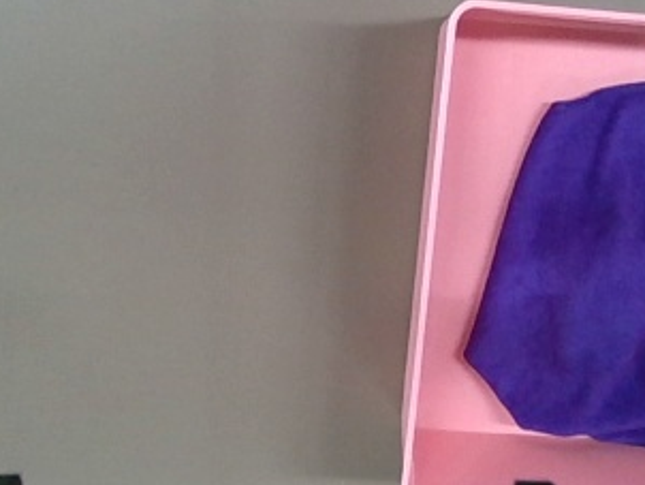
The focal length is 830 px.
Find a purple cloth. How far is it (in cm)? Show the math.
Location: (586, 338)
Edge pixels: (579, 434), (644, 83)
Apparent span = sqrt((644 - 579)^2 + (434 - 83)^2) = 357 px
Real span: about 25.1 cm
Distance from the camera = focal length * real span / apparent span = 830 * 25.1 / 357 = 58.4 cm
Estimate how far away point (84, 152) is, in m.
0.564
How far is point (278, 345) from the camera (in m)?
0.600
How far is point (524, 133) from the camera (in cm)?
56.6
